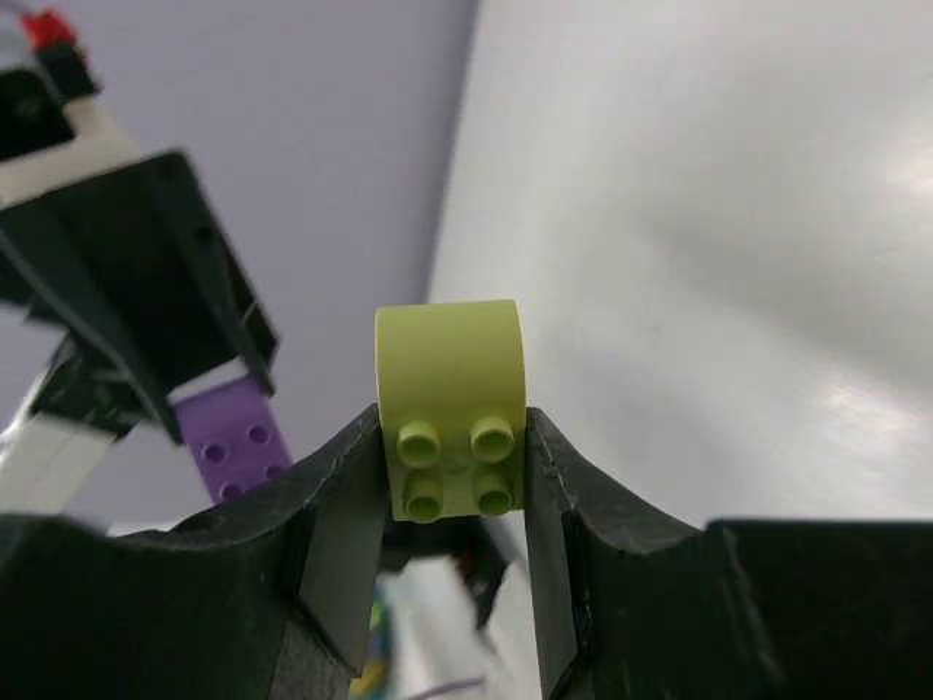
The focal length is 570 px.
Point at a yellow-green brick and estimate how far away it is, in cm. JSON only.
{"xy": [448, 358], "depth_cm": 12.2}
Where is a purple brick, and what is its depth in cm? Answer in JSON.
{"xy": [231, 433], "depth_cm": 21.0}
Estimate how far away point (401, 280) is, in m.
0.790
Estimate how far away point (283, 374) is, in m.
0.788
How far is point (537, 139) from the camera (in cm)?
48.5
